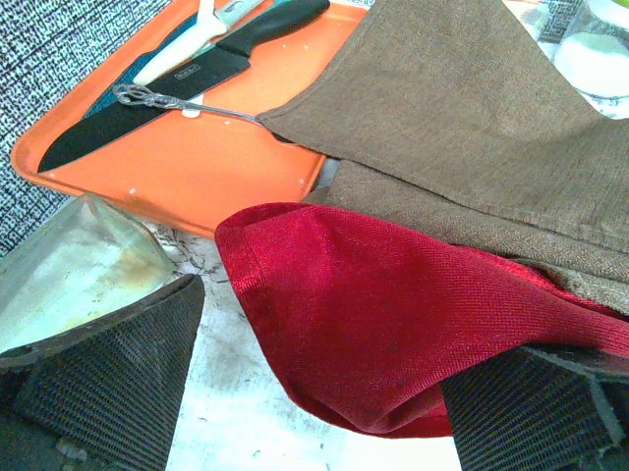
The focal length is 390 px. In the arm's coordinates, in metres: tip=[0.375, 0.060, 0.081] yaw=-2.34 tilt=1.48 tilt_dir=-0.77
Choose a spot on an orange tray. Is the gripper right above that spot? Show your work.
Orange tray: pixel (182, 172)
Spot straight below the gripper: (299, 346)
Gap right in the image: about -0.088 m
Gap up in the image: about 0.128 m
Image right, in the arm's axes = (cos(yaw), sin(yaw)) = (cos(-2.34), sin(-2.34)) = (-0.696, -0.718)
Image up, in the arm's axes = (-sin(yaw), cos(yaw)) = (0.718, -0.696)
Move = gap right * image right + gap up * image up = -0.088 * (-0.696, -0.718) + 0.128 * (0.718, -0.696) = (0.153, -0.026) m
Goal = tip + move = (0.375, 0.060) + (0.153, -0.026) = (0.528, 0.034) m
Distance to move = sqrt(0.153^2 + (-0.026)^2) = 0.155 m
Lined up (within 0.02 m)? 0.155 >= 0.02, so no
